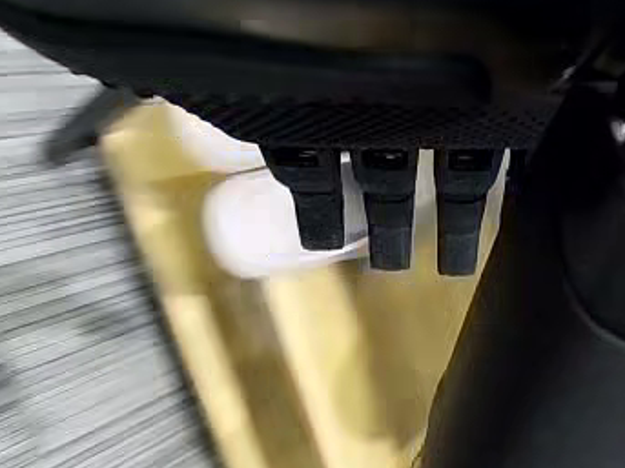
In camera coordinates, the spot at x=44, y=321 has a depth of 25.7 inches.
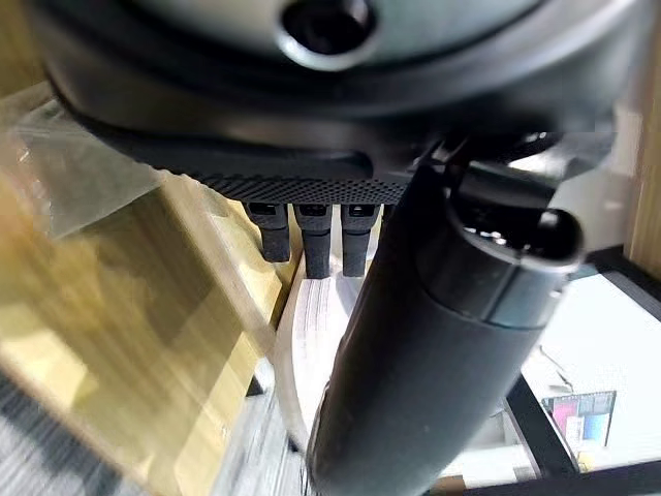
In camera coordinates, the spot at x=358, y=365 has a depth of 2.9 inches.
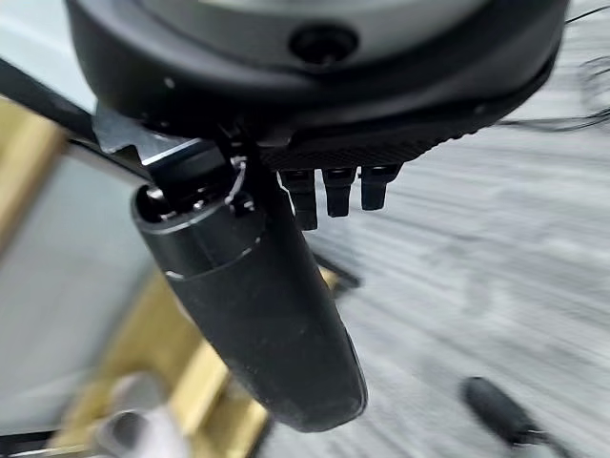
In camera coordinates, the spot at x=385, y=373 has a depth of 24.6 inches.
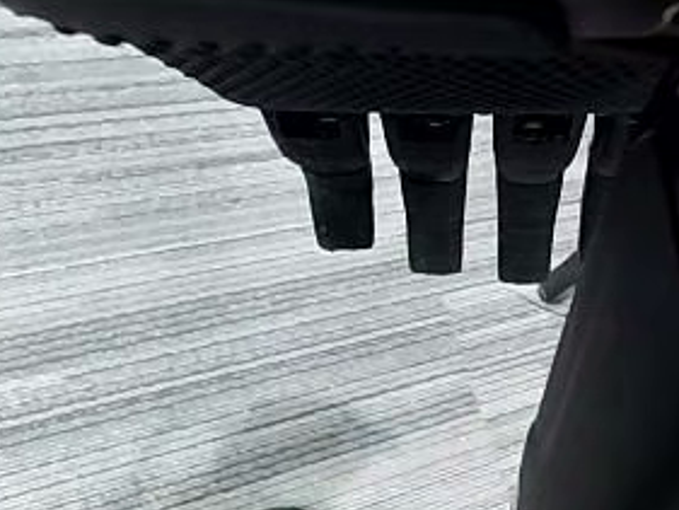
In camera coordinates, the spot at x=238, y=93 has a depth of 3.5 inches.
